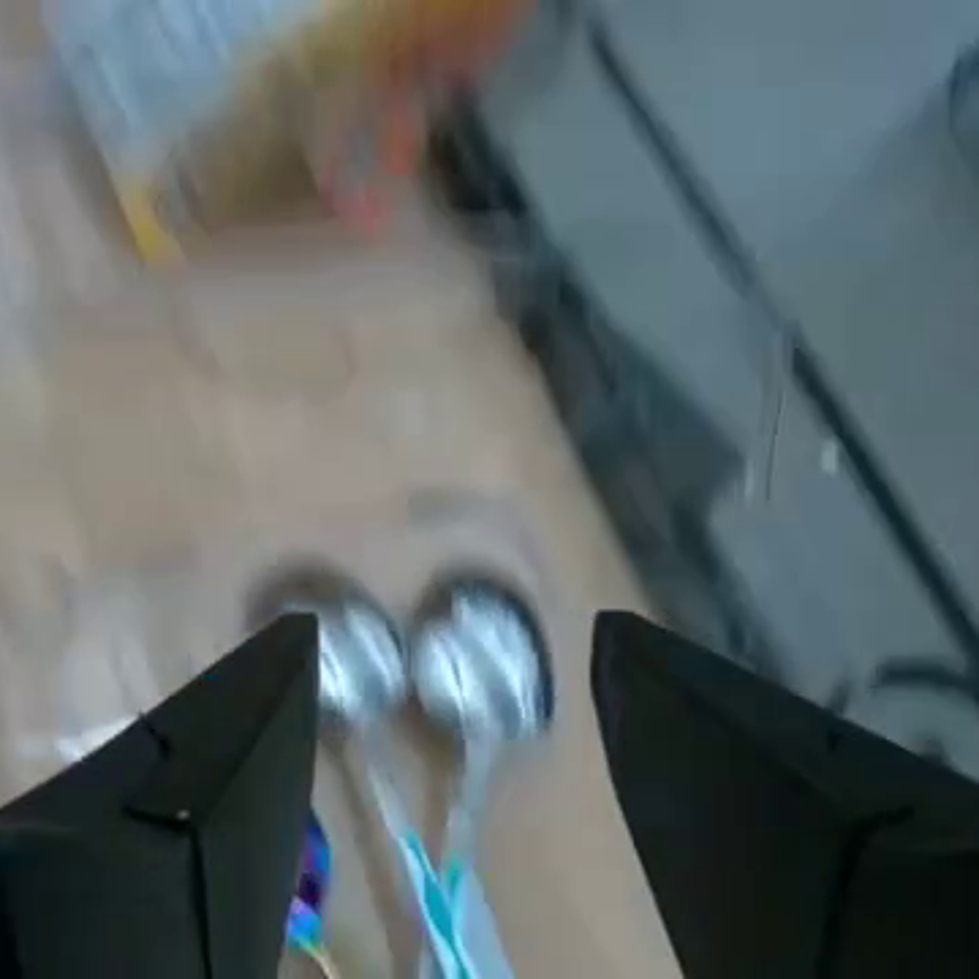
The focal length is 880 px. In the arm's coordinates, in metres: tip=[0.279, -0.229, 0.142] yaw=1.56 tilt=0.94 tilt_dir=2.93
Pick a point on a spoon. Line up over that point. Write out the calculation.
Spoon: pixel (482, 664)
Going straight down, the gripper lands at: (268, 840)
Gap right in the picture ≈ 0.057 m
Gap up in the picture ≈ 0.050 m
Picture right, in the arm's axes = (cos(yaw), sin(yaw)) = (cos(1.56), sin(1.56)) = (0.011, 1.000)
Picture up, in the arm's axes = (-sin(yaw), cos(yaw)) = (-1.000, 0.011)
Move = gap right * picture right + gap up * picture up = 0.057 * (0.011, 1.000) + 0.050 * (-1.000, 0.011) = (-0.049, 0.058) m
Target = tip + move = (0.279, -0.229) + (-0.049, 0.058) = (0.230, -0.171) m
Distance to move = sqrt((-0.049)^2 + 0.058^2) = 0.076 m
Lined up before the move (within 0.02 m)? 0.076 >= 0.02, so no
